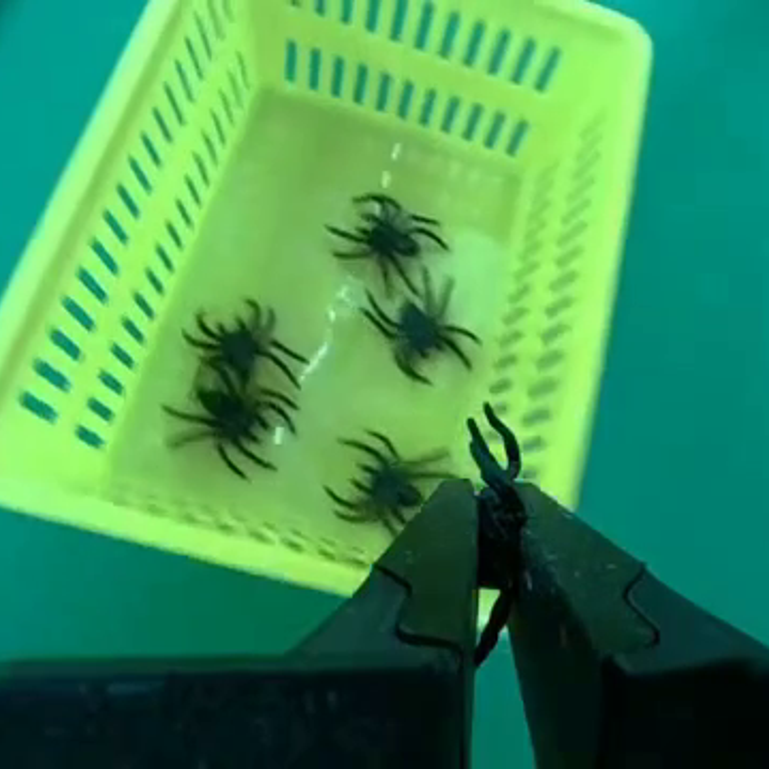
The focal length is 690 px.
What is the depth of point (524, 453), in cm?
15.5
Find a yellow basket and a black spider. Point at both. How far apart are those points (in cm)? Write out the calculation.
Yellow basket: at (601, 159), depth: about 17.1 cm
Black spider: at (500, 511), depth: about 9.5 cm
Offset across the image: about 8.1 cm
Depth offset = 17.1 - 9.5 = 7.6 cm
Total distance = sqrt(offset across the image^2 + depth offset^2) = sqrt(8.1^2 + 7.6^2) = 11.1 cm
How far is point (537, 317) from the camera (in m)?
0.17
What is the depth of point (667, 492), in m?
0.20
